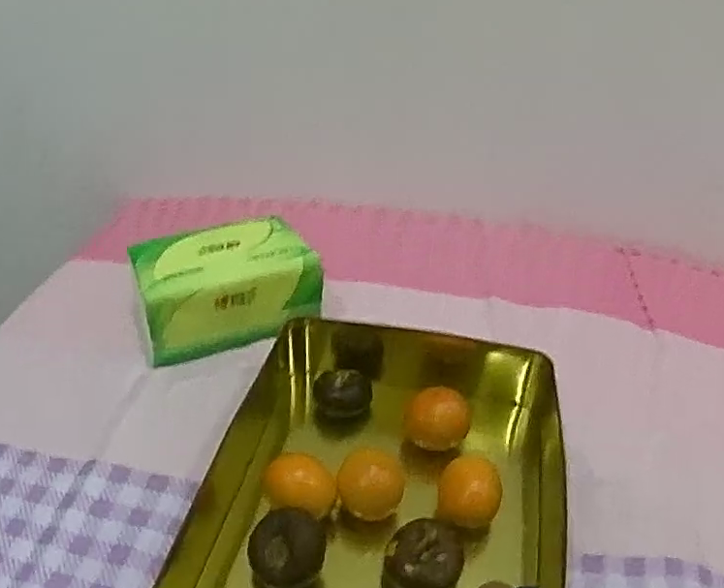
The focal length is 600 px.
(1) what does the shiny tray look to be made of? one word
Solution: Metal
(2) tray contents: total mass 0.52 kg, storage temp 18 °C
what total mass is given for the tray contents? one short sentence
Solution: The tray contents have a total mass of 0.52 kg.
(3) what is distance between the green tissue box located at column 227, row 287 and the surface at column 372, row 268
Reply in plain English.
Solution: The segment joining the green tissue box located at column 227, row 287 and the surface at column 372, row 268 has a length of 17.4 centimeters.
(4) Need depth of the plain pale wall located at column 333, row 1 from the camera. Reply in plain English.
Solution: The range from the camera to the plain pale wall located at column 333, row 1 is 54.2 centimeters.
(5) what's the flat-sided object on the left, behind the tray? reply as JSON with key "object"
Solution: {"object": "tissue pack"}
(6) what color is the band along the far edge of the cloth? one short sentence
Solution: The band along the far edge is pink.
